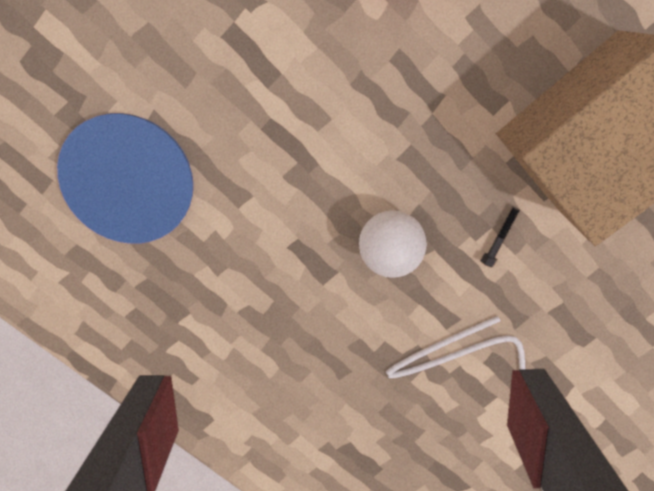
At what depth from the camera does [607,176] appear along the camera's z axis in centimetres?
32.1

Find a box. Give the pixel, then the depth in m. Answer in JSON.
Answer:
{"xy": [612, 133], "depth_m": 0.312}

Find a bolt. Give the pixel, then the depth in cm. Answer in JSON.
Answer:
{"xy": [499, 239], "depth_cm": 39.6}

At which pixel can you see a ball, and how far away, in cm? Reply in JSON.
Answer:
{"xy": [392, 244], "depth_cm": 36.3}

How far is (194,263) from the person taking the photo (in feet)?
1.365

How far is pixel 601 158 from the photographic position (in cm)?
31.8

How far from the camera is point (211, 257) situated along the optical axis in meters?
0.414

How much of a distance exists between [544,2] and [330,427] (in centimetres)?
33.1

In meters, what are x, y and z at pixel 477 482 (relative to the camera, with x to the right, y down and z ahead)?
(0.123, 0.193, 0.485)

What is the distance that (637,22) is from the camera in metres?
0.350

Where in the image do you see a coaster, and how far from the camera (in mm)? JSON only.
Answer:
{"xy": [125, 178], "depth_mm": 390}

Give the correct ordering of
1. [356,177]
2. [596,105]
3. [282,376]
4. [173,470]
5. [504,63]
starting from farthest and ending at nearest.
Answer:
1. [173,470]
2. [282,376]
3. [356,177]
4. [504,63]
5. [596,105]

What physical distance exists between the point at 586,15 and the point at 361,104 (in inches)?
5.51

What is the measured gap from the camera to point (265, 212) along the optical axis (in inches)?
15.77

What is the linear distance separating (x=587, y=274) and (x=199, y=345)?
28.0cm

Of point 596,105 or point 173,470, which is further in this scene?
point 173,470

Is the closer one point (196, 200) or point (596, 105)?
point (596, 105)

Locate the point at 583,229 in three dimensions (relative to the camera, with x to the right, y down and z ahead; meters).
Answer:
(0.143, -0.009, 0.333)

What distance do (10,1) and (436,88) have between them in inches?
10.05

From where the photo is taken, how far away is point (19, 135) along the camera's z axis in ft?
1.264

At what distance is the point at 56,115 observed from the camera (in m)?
0.380
